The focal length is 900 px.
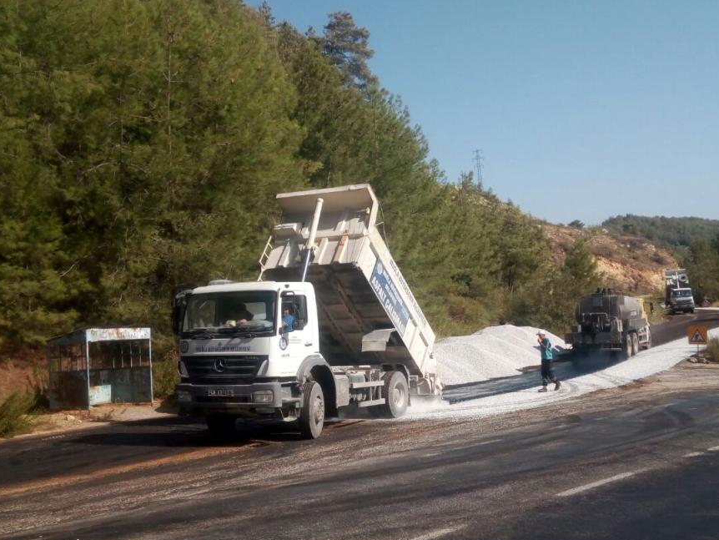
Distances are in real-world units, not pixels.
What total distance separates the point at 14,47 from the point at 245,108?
21.0 ft

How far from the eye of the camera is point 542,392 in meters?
21.9

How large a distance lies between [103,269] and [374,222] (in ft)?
34.7

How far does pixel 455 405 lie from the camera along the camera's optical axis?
2021cm

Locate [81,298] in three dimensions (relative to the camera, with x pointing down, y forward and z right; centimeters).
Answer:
(78, 2472, -759)

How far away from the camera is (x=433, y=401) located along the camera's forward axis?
2004 cm

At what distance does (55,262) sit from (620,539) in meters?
19.7

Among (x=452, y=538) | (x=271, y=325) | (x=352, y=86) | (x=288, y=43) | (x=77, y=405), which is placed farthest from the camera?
(x=288, y=43)

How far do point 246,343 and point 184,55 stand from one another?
44.8ft

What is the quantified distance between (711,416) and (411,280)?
1974cm

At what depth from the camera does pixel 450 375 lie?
2806 cm

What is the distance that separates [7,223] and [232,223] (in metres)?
5.79

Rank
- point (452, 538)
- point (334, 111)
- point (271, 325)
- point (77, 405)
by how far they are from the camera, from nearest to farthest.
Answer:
point (452, 538), point (271, 325), point (77, 405), point (334, 111)

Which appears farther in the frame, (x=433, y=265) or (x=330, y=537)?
(x=433, y=265)

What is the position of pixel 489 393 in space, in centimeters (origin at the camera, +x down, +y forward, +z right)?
(323, 2334, 339)

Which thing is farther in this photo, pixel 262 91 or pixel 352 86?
pixel 352 86

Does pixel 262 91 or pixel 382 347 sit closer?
pixel 382 347

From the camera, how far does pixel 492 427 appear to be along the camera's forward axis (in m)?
15.7

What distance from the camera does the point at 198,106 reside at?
2568cm

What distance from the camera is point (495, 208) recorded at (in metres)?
66.3

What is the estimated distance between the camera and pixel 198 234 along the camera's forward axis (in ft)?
81.2

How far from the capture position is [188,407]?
15046 mm

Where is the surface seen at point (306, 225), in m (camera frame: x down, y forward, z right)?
(-0.82, 16.84, -0.99)
